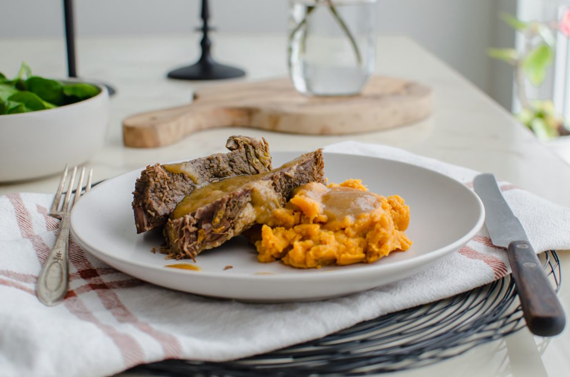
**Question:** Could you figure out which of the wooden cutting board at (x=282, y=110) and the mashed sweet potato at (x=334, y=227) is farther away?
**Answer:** wooden cutting board

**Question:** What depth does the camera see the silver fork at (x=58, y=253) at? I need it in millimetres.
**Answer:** 657

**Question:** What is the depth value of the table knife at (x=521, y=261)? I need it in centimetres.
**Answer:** 62.2

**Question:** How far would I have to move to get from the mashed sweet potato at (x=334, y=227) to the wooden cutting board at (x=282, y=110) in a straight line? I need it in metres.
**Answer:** 0.458

